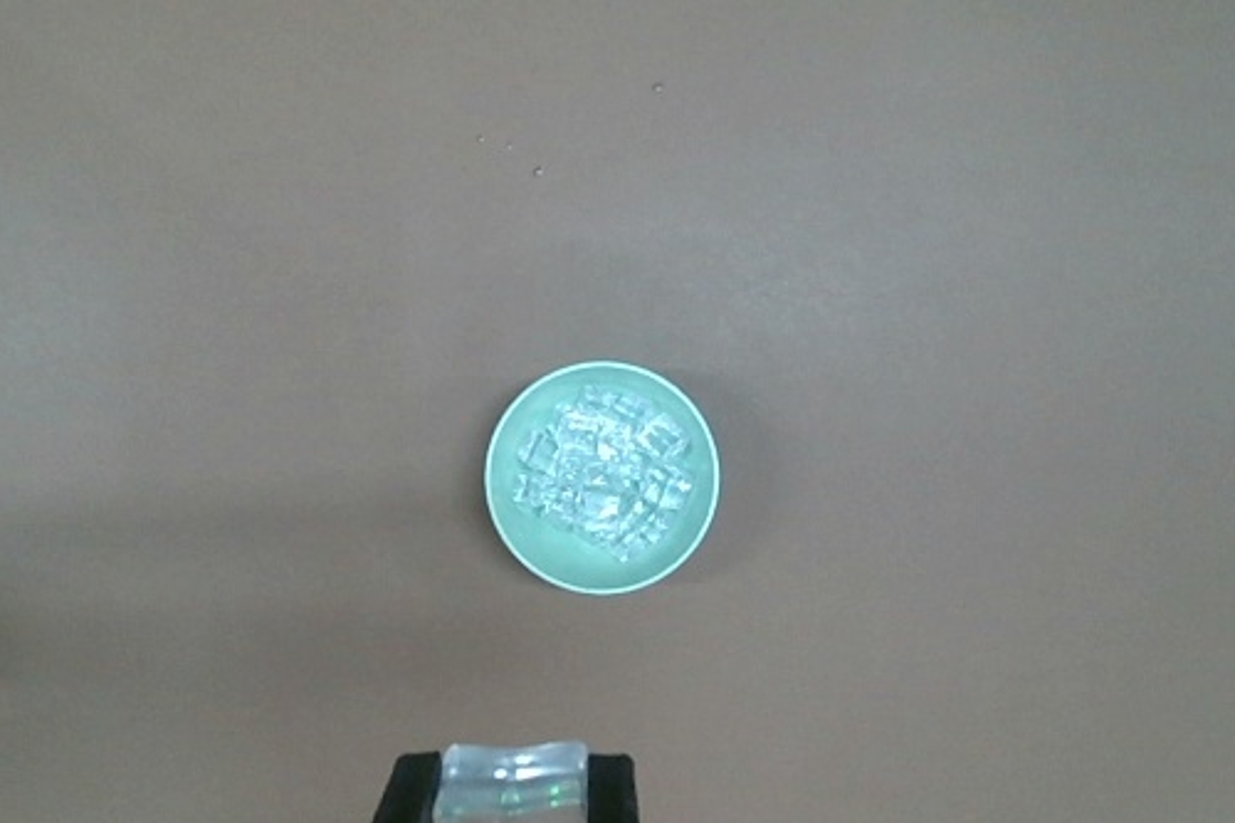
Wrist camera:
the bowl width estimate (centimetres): 13.8
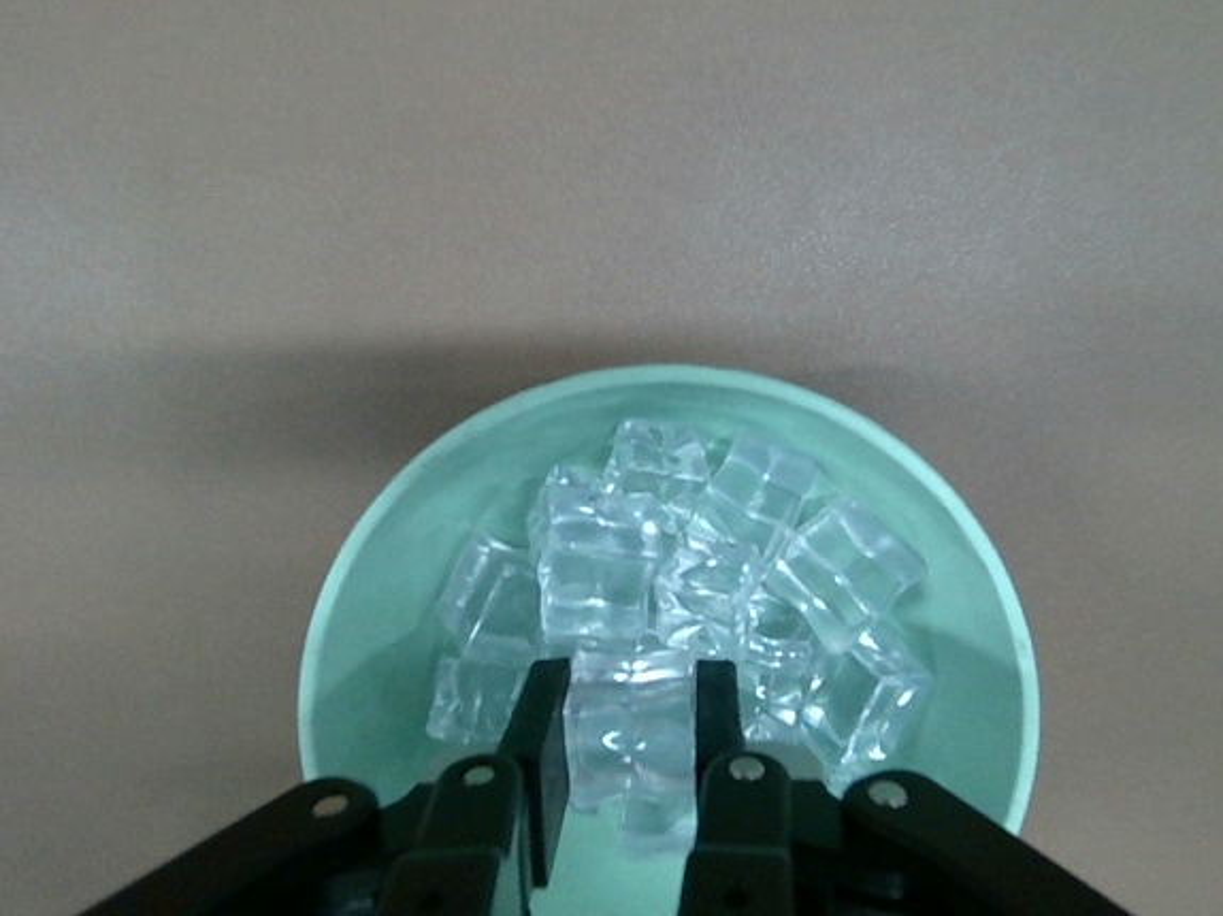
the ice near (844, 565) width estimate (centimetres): 2.5
